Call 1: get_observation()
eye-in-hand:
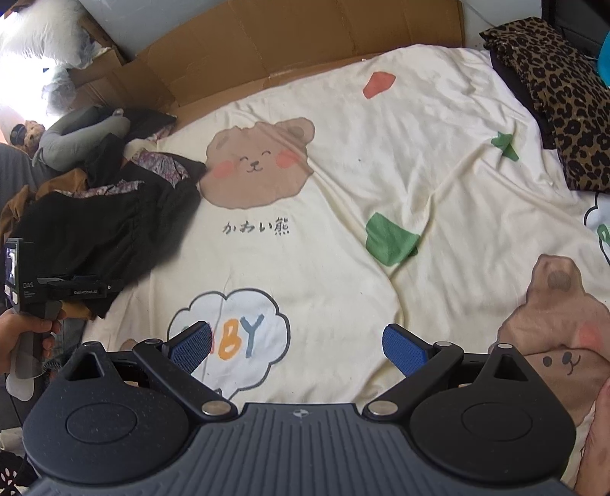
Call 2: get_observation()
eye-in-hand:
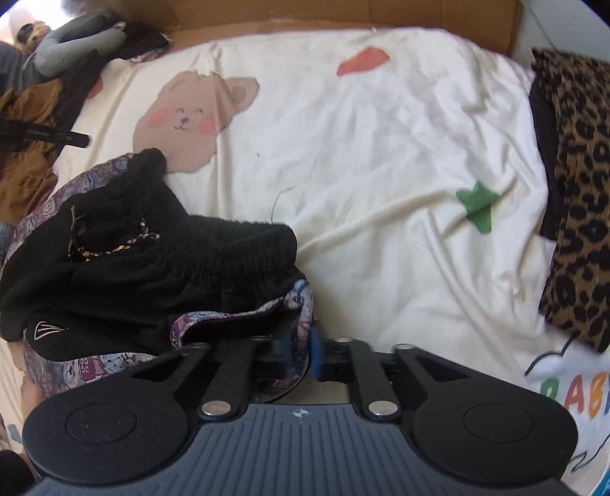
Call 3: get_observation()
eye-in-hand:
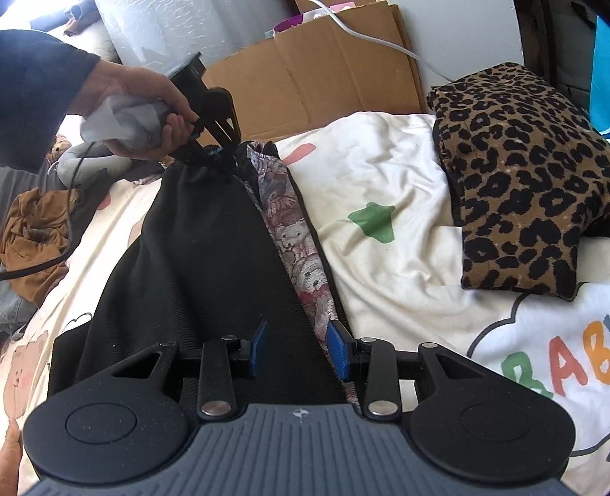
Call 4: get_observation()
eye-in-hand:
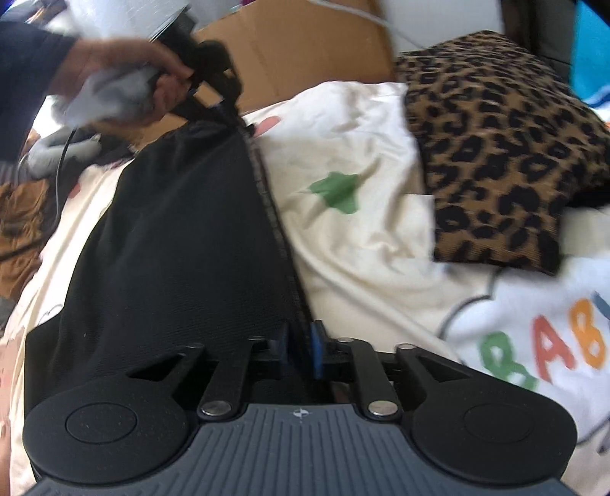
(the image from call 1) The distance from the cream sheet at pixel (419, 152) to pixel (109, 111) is 83.2 cm.
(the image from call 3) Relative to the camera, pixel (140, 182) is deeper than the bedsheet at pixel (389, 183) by 39.7 cm.
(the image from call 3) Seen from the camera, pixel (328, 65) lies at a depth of 42.3 cm.
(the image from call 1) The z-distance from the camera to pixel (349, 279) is 28.4 cm.
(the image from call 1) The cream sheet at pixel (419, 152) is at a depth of 31.8 cm.
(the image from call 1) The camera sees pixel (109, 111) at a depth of 61.4 cm.
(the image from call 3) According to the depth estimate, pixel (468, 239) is 18.5 cm from the camera.
